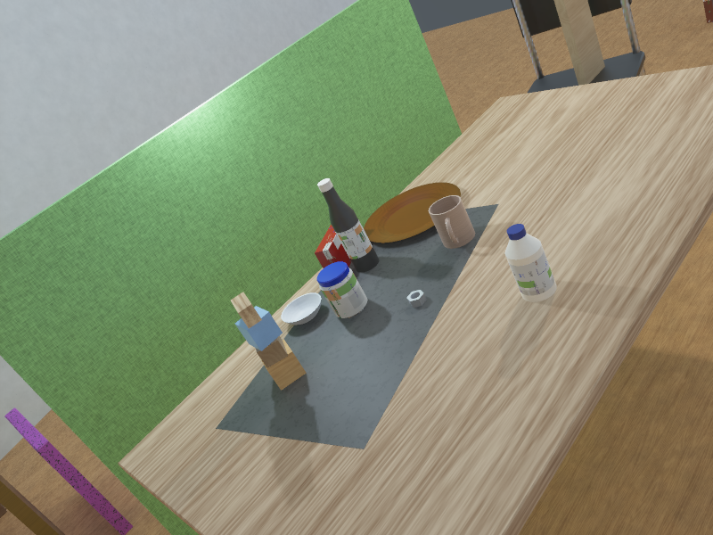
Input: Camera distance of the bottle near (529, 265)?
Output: roughly 1.05 m
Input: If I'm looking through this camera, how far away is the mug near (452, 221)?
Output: roughly 1.32 m
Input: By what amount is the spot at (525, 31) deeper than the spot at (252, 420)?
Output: roughly 1.35 m
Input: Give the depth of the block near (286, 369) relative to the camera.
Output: roughly 1.20 m
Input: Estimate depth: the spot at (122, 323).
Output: roughly 1.46 m
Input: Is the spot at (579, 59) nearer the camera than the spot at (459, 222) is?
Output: no
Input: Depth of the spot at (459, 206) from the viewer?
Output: roughly 1.32 m
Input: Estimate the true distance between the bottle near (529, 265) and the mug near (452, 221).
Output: roughly 0.30 m
